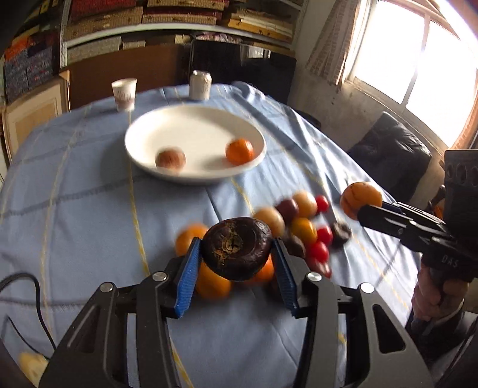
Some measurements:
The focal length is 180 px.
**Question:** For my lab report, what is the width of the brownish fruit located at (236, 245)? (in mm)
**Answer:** 43 millimeters.

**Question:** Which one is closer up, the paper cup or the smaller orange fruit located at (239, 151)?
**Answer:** The smaller orange fruit.

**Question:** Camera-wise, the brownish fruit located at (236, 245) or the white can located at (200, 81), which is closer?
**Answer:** The brownish fruit.

